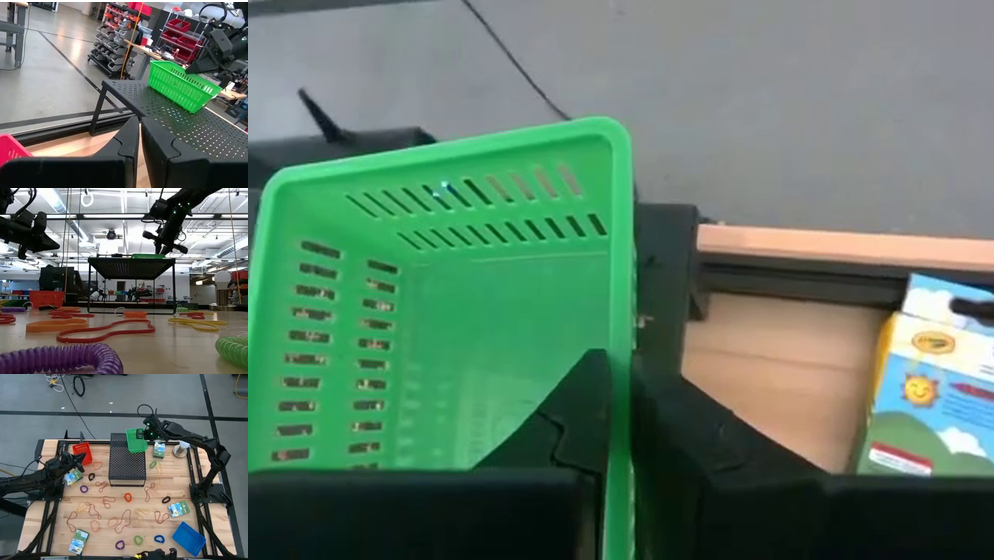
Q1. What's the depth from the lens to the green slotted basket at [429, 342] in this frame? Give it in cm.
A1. Somewhere near 17.3cm.

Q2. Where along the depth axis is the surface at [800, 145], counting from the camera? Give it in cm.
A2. Maybe 118.1cm.

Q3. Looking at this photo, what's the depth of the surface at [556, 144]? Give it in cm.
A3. About 12.1cm from the camera.

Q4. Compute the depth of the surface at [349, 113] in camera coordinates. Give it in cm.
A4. Around 153.4cm.

